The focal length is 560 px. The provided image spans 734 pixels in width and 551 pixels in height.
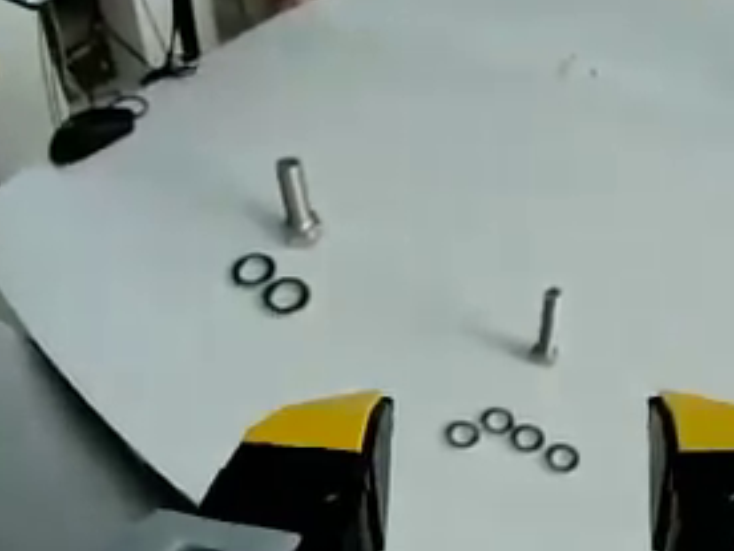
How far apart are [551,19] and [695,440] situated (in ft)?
2.511

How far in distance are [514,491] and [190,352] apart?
0.716 ft

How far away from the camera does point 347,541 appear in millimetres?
73

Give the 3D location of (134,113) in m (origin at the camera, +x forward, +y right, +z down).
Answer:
(0.584, -0.271, -0.166)

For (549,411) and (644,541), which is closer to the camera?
(644,541)

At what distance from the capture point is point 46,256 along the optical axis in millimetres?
444

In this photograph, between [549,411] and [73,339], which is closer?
[549,411]

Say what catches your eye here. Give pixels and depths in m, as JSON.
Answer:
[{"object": "white table", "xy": [719, 177], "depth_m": 0.426}, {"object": "thicker stud", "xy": [299, 198], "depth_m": 0.404}, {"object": "slim threaded stud", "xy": [546, 323], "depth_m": 0.306}]

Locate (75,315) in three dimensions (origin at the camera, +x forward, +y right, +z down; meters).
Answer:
(0.394, -0.226, 0.041)

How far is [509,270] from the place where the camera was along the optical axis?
15.21 inches

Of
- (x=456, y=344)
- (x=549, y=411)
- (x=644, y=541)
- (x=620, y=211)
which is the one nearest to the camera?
(x=644, y=541)

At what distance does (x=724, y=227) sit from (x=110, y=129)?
1.995ft

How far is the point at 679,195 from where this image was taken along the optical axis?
41.6 centimetres

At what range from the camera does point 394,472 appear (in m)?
0.293

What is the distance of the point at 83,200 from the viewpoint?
49.7cm

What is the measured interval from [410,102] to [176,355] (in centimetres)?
35.3

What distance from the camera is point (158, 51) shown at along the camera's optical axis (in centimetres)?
216.5

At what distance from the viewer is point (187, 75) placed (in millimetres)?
665
